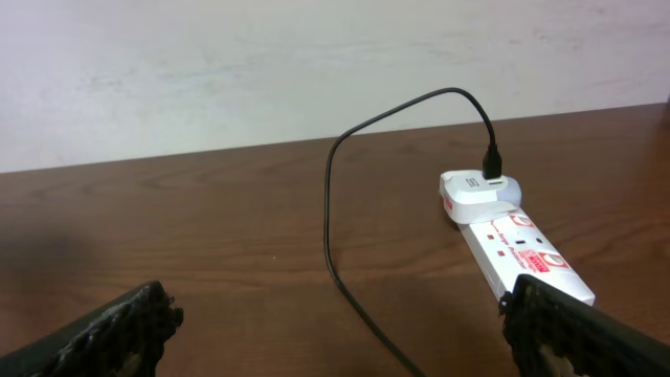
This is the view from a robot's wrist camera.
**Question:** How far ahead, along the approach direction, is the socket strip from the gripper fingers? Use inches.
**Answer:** 6.9 inches

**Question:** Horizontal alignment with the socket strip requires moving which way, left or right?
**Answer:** Right

